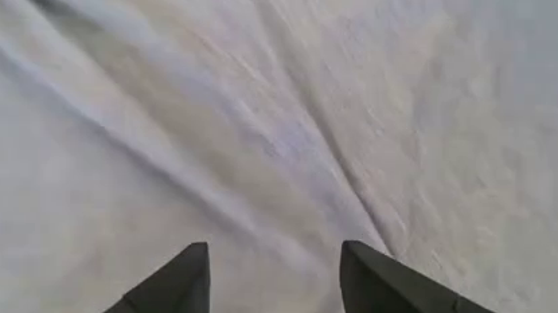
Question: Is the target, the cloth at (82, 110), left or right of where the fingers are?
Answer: Left.

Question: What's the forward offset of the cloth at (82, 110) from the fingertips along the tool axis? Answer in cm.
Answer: 10.4 centimetres.

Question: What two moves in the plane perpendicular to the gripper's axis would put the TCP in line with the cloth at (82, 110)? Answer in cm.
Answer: 7.9 centimetres left, 2.3 centimetres up.

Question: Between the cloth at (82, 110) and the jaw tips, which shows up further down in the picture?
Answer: The jaw tips.

